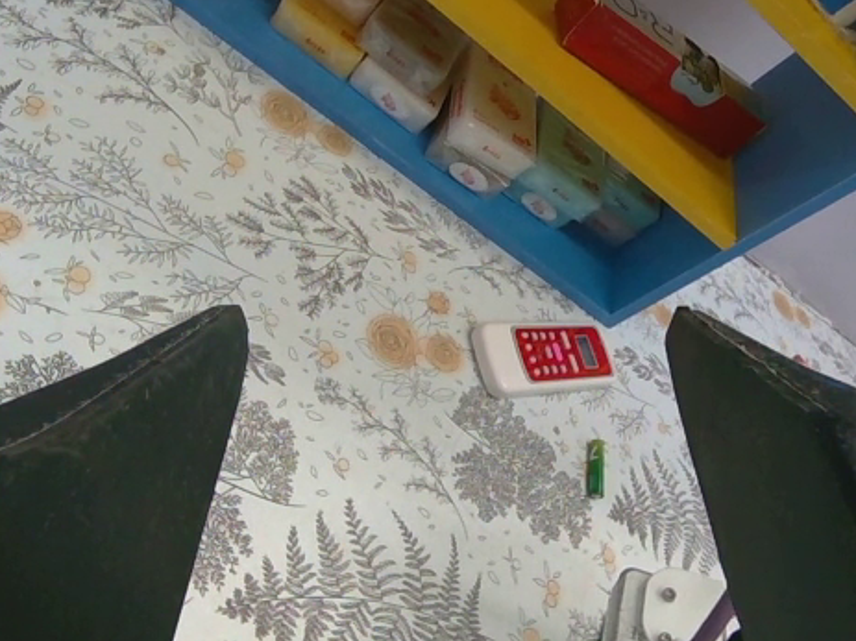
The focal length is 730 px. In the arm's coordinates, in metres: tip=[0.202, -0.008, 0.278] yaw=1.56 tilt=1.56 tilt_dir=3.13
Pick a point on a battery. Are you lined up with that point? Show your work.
Battery: at (594, 466)
Where the gripper would land if it went straight down: (86, 580)
Error right in the image ~ 0.314 m
Error up in the image ~ 0.126 m
Image right, in the arm's axes = (cos(yaw), sin(yaw)) = (cos(1.56), sin(1.56)) = (0.011, 1.000)
Image up, in the arm's axes = (-sin(yaw), cos(yaw)) = (-1.000, 0.011)
Move = error right * image right + error up * image up = 0.314 * (0.011, 1.000) + 0.126 * (-1.000, 0.011) = (-0.123, 0.315) m
New position = tip + move = (0.202, -0.008) + (-0.123, 0.315) = (0.079, 0.307) m
Length of the move = sqrt((-0.123)**2 + 0.315**2) = 0.338 m
Lined up (within 0.02 m)? 0.338 >= 0.02, so no
